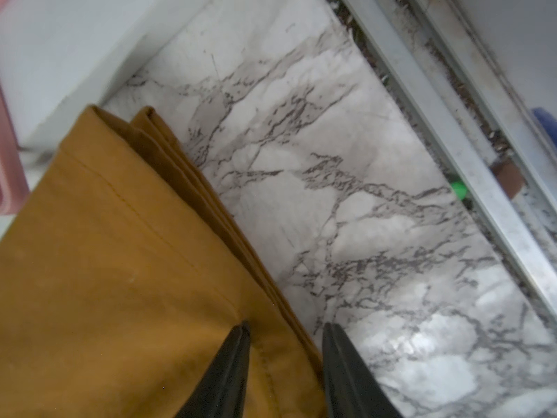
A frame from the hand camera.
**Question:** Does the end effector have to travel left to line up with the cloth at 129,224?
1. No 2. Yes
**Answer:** 2

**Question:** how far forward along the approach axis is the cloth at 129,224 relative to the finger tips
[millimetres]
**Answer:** 26 millimetres.

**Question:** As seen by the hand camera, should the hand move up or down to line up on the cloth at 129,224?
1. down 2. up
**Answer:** 2

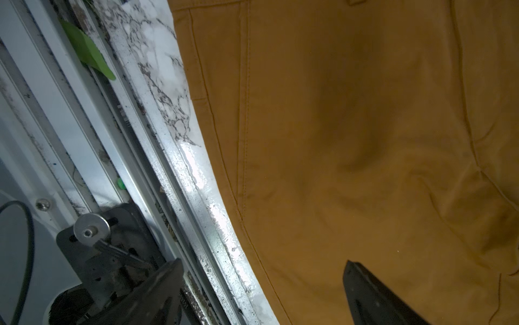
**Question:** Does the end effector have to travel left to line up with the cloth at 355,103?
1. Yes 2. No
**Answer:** 2

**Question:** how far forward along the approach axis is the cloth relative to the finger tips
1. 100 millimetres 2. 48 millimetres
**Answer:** 1

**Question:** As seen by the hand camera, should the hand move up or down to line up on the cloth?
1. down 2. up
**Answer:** 2

